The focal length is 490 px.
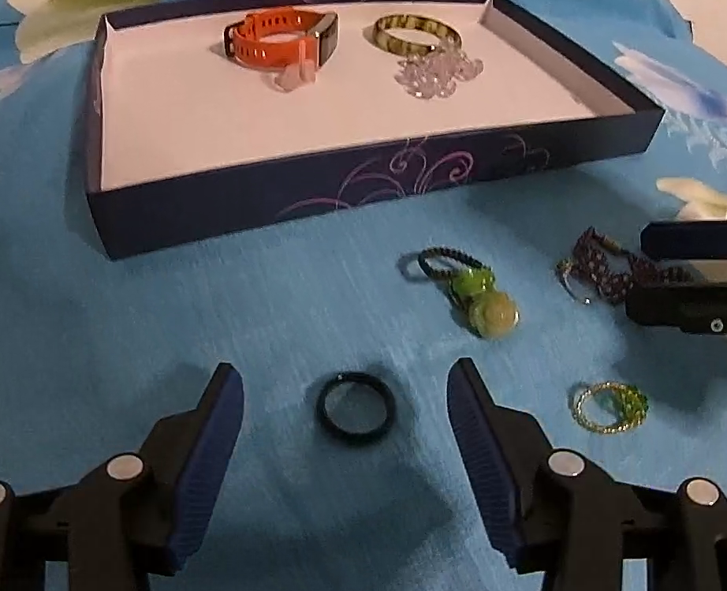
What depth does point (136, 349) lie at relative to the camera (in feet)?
0.46

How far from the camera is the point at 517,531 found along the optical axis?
70 millimetres

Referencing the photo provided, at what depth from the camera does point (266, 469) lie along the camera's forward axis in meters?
0.12

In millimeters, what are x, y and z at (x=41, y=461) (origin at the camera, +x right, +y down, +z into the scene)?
(-90, 50, 110)

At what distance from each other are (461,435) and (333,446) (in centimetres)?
3.8

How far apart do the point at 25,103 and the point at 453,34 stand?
0.28 metres

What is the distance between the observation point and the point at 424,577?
0.361 feet

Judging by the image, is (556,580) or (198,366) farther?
(198,366)

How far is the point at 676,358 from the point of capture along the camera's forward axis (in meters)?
0.16

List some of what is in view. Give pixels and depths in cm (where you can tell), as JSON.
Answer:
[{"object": "dark purple bead bracelet", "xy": [599, 272]}, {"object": "orange watch", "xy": [279, 35]}, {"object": "black ring", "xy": [353, 411]}, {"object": "dark blue tray", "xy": [356, 193], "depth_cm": 18.3}, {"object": "green bangle", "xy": [413, 33]}, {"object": "green bead ring", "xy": [612, 407]}]

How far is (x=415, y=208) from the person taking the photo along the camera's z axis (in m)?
0.20

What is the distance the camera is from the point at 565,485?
0.07 meters

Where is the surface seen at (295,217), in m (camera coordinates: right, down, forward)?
(-0.026, -0.029, 0.181)

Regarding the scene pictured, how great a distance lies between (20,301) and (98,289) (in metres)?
0.03

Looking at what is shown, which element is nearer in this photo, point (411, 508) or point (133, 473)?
point (133, 473)

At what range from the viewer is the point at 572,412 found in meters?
0.14

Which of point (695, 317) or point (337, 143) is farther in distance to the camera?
point (337, 143)
